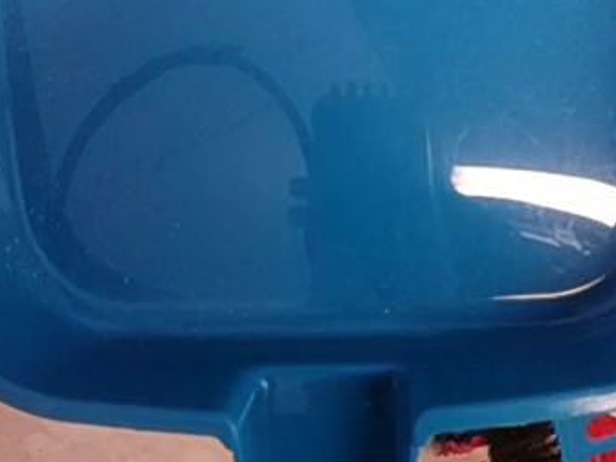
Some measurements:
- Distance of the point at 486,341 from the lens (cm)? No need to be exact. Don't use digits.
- eight centimetres
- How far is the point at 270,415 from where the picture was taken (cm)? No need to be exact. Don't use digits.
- seven centimetres
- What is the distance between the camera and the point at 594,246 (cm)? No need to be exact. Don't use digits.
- nine centimetres
